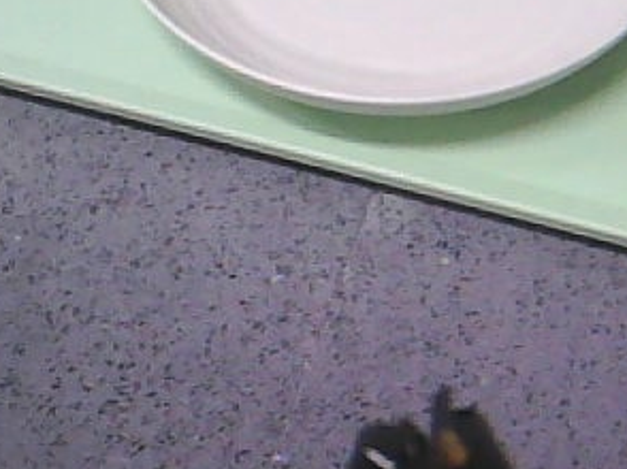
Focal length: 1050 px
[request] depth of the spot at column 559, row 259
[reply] I'd say 0.343 meters.
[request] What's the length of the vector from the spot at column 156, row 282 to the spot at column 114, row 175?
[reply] Roughly 0.046 meters in a straight line.
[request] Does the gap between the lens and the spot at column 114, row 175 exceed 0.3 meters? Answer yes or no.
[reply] Yes
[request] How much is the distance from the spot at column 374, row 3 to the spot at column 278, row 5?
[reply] Looks like 0.037 meters.
